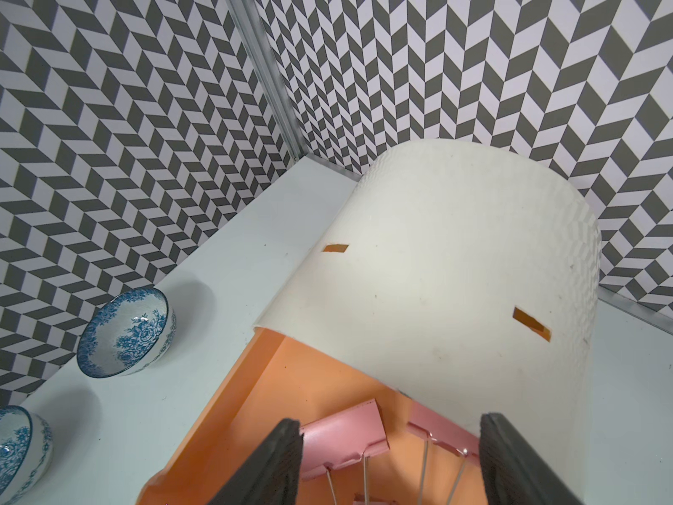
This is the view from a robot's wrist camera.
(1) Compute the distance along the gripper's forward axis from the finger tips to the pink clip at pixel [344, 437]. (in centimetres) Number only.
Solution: 3.9
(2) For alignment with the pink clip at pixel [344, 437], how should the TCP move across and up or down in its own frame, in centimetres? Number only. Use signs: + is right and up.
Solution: [-1.8, -6.6]
